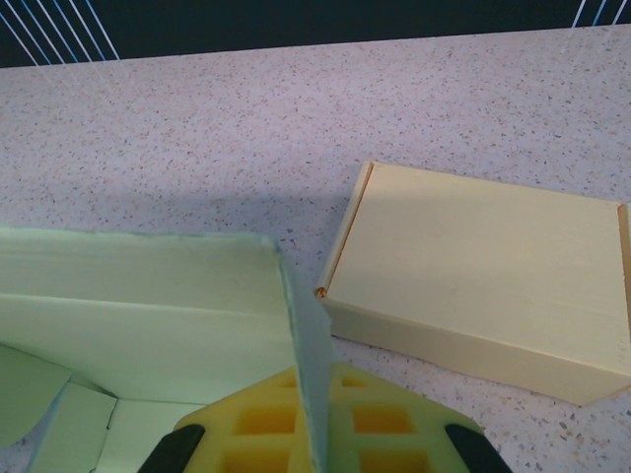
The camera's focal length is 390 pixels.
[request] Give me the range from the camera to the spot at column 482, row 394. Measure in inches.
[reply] The camera is 8.0in from the spot at column 482, row 394.
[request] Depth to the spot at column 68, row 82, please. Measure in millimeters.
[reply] It's roughly 442mm from the lens.
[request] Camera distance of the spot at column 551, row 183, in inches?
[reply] 10.9in.
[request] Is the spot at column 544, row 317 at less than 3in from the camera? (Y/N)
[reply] N
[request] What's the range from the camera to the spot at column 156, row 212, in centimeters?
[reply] The depth is 30.6cm.
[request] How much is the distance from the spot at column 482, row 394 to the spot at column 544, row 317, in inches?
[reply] That's roughly 2.1in.
